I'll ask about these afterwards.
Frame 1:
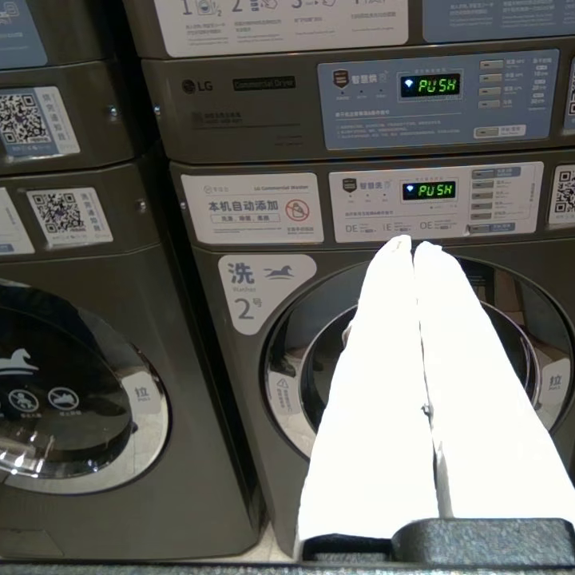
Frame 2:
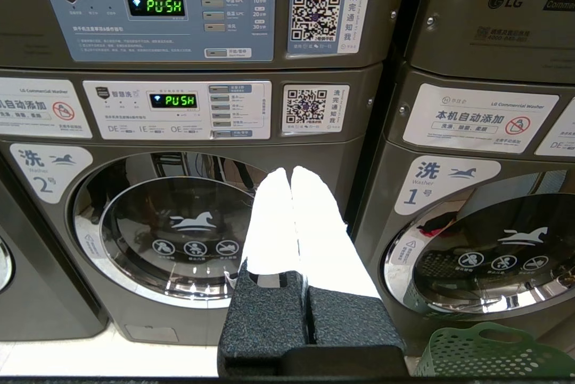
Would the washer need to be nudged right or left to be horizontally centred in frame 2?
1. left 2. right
1
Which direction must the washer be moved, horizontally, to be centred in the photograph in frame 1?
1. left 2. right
2
